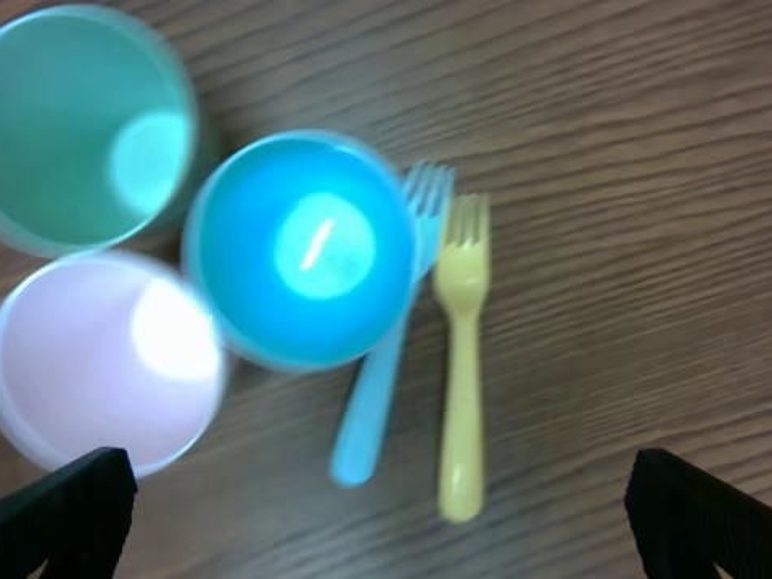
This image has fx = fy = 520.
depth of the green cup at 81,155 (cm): 22.3
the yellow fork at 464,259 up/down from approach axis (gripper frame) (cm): 2.0 down
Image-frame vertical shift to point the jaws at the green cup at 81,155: up
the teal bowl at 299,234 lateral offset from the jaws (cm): 3.5 to the left
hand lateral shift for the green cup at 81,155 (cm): 12.6 to the left
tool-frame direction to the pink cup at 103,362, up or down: down
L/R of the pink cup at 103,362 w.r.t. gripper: left
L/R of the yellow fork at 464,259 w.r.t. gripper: right
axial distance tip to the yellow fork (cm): 16.0
